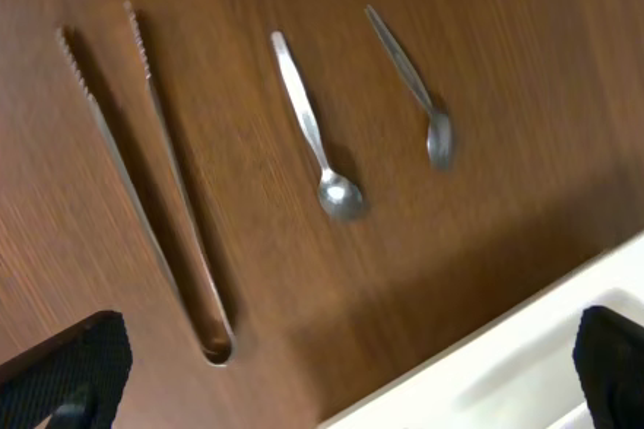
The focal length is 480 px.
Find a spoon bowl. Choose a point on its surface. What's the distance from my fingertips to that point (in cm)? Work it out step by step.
Where the fingertips would meet: pixel (351, 335), depth ≈ 9.5 cm
Spoon bowl: pixel (340, 194), depth ≈ 32.1 cm
Ahead = object depth - fingertip depth = 32.1 - 9.5 = 22.6 cm
Right of the fingertips ≈ -0.9 cm
Down from the fingertips ≈ -1.5 cm
Straight-line distance = sqrt(ahead^2 + right^2 + down^2) = sqrt(22.6^2 + (-0.9)^2 + (-1.5)^2) = 22.7 cm
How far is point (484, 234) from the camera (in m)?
0.366
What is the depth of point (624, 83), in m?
0.406
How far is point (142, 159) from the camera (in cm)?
29.0
